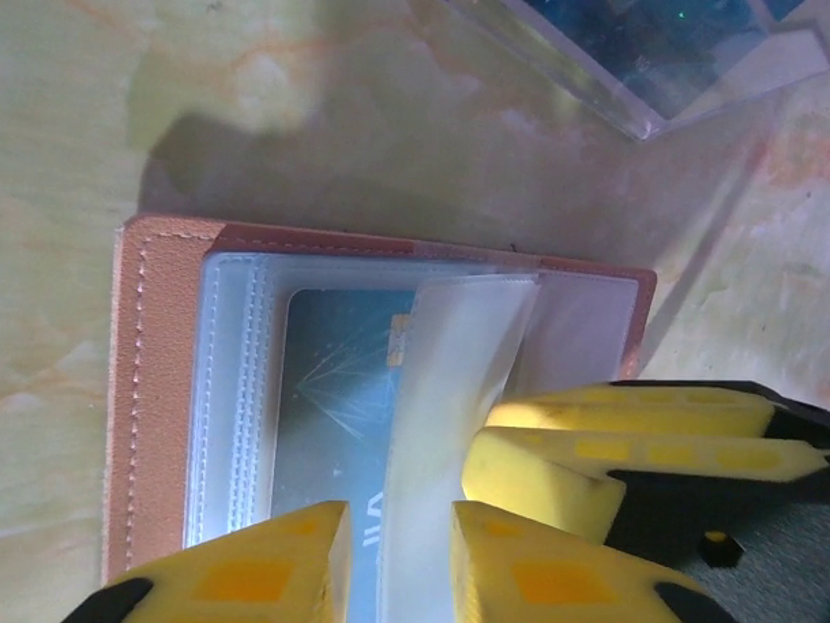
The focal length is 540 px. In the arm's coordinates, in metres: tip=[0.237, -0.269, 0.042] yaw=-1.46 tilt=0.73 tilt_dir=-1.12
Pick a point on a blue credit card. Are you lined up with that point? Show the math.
Blue credit card: at (346, 334)
Spot straight below the gripper: (341, 452)
Gap right in the image ≈ 0.002 m
Gap up in the image ≈ 0.025 m
Image right, in the arm's axes = (cos(yaw), sin(yaw)) = (cos(-1.46), sin(-1.46)) = (0.111, -0.994)
Image up, in the arm's axes = (-sin(yaw), cos(yaw)) = (0.994, 0.111)
Move = gap right × image right + gap up × image up = 0.002 × (0.111, -0.994) + 0.025 × (0.994, 0.111) = (0.025, 0.001) m
Goal = tip + move = (0.237, -0.269) + (0.025, 0.001) = (0.262, -0.268) m
Length of the move = √(0.025² + 0.001²) = 0.025 m
Lined up (within 0.02 m)? 0.025 ≥ 0.02, so no
